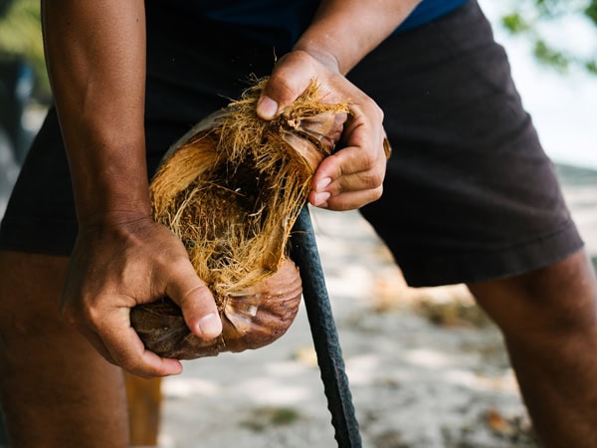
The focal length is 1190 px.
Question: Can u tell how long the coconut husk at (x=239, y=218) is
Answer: Best guess, 0.29 metres.

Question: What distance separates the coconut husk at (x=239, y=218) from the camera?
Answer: Maybe 1.29 metres.

